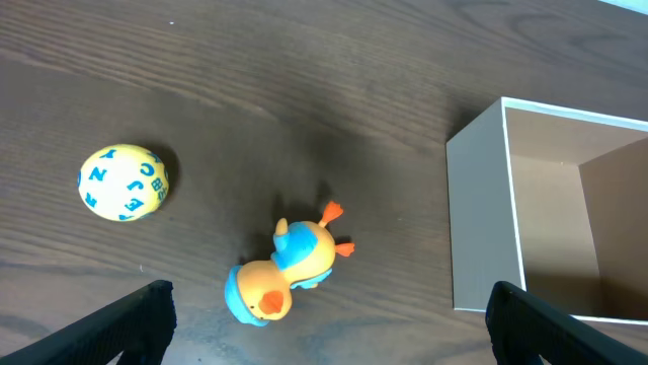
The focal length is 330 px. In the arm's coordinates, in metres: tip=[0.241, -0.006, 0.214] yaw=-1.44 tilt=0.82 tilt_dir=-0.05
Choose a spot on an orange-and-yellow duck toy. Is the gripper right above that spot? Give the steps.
Orange-and-yellow duck toy: pixel (261, 280)
Where the gripper would land: (283, 301)
Offset right in the image: about -0.018 m
Offset up in the image: about 0.015 m
Image right, in the arm's axes = (cos(yaw), sin(yaw)) = (cos(-1.44), sin(-1.44)) = (0.130, -0.991)
Image up, in the arm's axes = (-sin(yaw), cos(yaw)) = (0.991, 0.130)
Move = offset right * image right + offset up * image up = -0.018 * (0.130, -0.991) + 0.015 * (0.991, 0.130) = (0.013, 0.020) m
Goal = tip + move = (0.241, -0.006) + (0.013, 0.020) = (0.254, 0.014) m
Distance to move = sqrt(0.013^2 + 0.020^2) = 0.024 m
Lined up (within 0.02 m)? 0.024 >= 0.02, so no
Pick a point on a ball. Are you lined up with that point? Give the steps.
Ball: pixel (123, 180)
Where the gripper would land: (283, 301)
Offset right in the image: about -0.129 m
Offset up in the image: about 0.086 m
Image right, in the arm's axes = (cos(yaw), sin(yaw)) = (cos(-1.44), sin(-1.44)) = (0.130, -0.991)
Image up, in the arm's axes = (-sin(yaw), cos(yaw)) = (0.991, 0.130)
Move = offset right * image right + offset up * image up = -0.129 * (0.130, -0.991) + 0.086 * (0.991, 0.130) = (0.068, 0.139) m
Goal = tip + move = (0.241, -0.006) + (0.068, 0.139) = (0.309, 0.133) m
Distance to move = sqrt(0.068^2 + 0.139^2) = 0.155 m
Lined up (within 0.02 m)? 0.155 >= 0.02, so no
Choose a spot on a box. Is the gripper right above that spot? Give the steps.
Box: pixel (548, 161)
Where the gripper would land: (283, 301)
Offset right in the image: about 0.319 m
Offset up in the image: about 0.163 m
Image right, in the arm's axes = (cos(yaw), sin(yaw)) = (cos(-1.44), sin(-1.44)) = (0.130, -0.991)
Image up, in the arm's axes = (-sin(yaw), cos(yaw)) = (0.991, 0.130)
Move = offset right * image right + offset up * image up = 0.319 * (0.130, -0.991) + 0.163 * (0.991, 0.130) = (0.203, -0.295) m
Goal = tip + move = (0.241, -0.006) + (0.203, -0.295) = (0.444, -0.301) m
Distance to move = sqrt(0.203^2 + (-0.295)^2) = 0.358 m
Lined up (within 0.02 m)? 0.358 >= 0.02, so no
